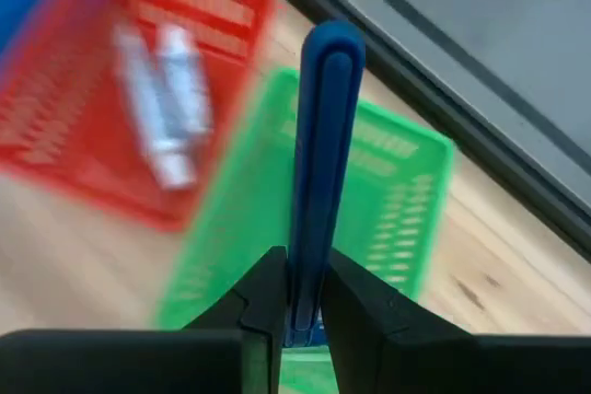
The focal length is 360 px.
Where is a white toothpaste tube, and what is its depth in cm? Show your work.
Position in the image: (164, 147)
Opposite edges: (132, 113), (163, 100)
Apparent size = √((163 − 132)² + (113 − 100)²) = 34 px
Physical size ≈ 2.1 cm
Depth = focal length × physical size / apparent size = 360 × 2.1 / 34 = 22.2 cm
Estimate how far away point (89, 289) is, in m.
0.205
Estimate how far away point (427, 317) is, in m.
0.064
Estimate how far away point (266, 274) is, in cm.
8.4
